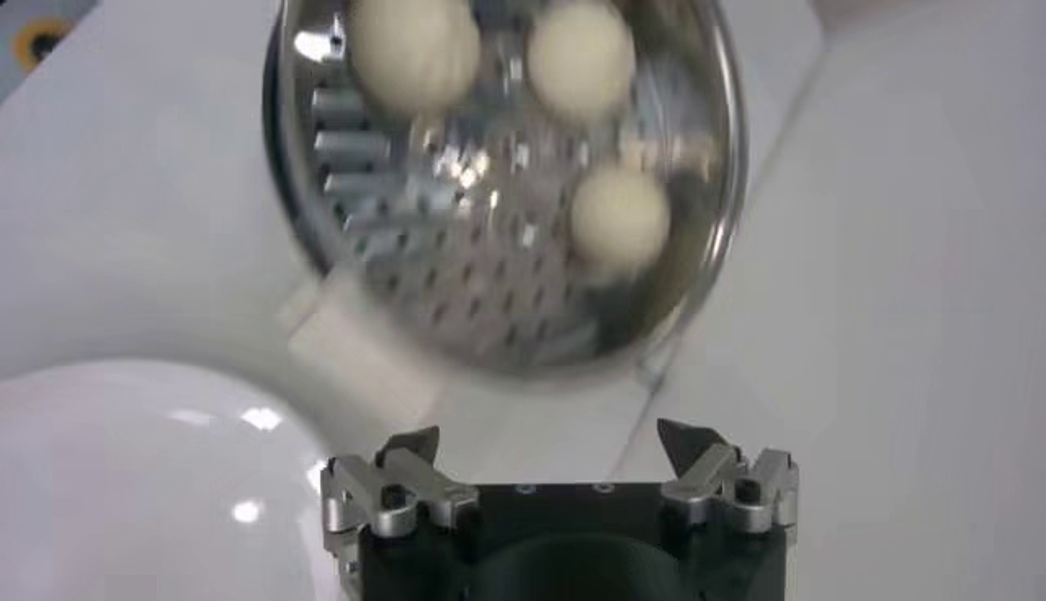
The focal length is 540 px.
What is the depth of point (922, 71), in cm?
61.7
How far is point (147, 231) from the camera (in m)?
0.383
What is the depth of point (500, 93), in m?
0.354
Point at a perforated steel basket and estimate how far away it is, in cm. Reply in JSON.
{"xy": [427, 200], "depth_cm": 33.4}
